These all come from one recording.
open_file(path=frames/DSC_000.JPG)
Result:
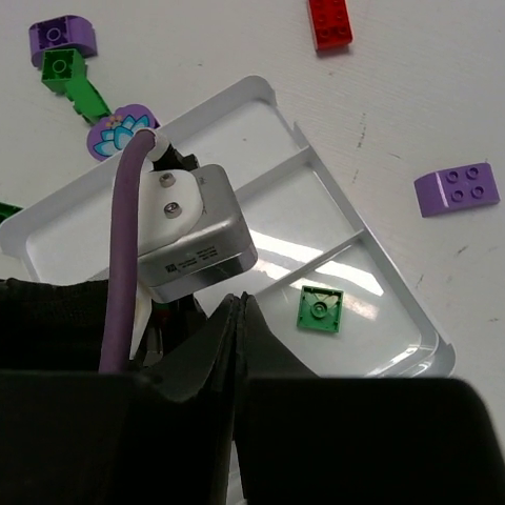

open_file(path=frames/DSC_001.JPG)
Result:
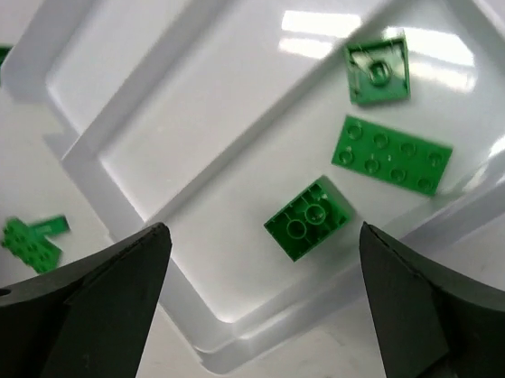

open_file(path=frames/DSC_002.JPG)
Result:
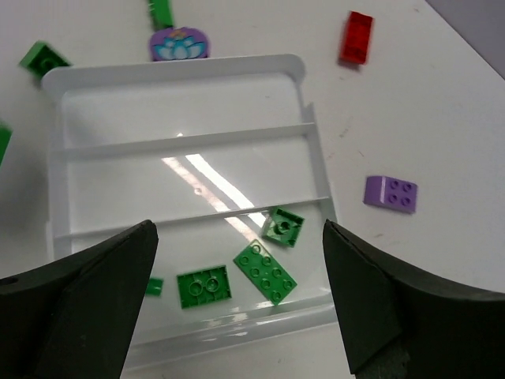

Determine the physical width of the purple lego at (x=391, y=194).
Around 3.5 cm, I'd say.
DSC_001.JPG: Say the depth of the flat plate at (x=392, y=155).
Roughly 20.7 cm from the viewpoint.
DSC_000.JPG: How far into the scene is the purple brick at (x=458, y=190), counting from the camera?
Roughly 32.2 cm.
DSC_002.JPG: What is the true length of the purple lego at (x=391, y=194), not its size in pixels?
I make the purple lego at (x=391, y=194) about 5.7 cm.
